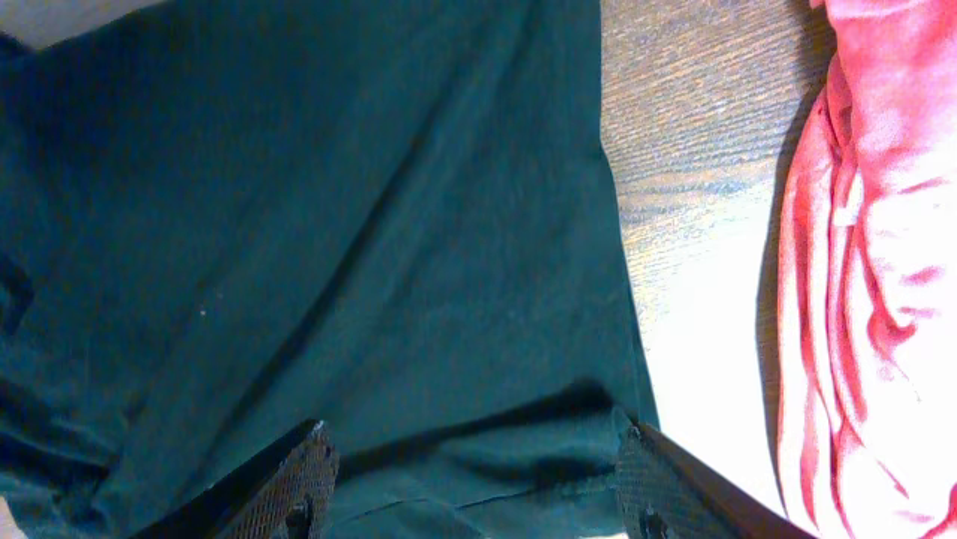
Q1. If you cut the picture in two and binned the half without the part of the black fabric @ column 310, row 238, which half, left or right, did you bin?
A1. Right.

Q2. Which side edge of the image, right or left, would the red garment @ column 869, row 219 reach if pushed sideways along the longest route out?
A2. Left.

